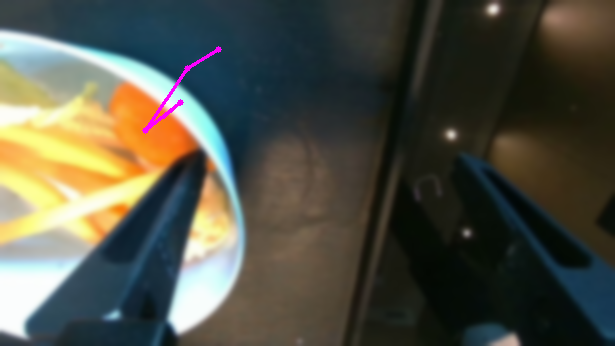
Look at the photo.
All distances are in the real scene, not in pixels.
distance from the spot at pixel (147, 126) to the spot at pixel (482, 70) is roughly 13.7 centimetres
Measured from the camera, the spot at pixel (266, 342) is 20.8 centimetres away.
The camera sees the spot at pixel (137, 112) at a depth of 12.0 centimetres.
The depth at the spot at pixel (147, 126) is 12.2 centimetres.
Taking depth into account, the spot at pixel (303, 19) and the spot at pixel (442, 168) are 9.4 centimetres apart.
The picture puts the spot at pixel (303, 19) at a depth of 12.6 centimetres.
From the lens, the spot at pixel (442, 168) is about 16.2 centimetres away.
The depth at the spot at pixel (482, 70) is 14.2 centimetres.
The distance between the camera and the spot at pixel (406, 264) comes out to 18.8 centimetres.
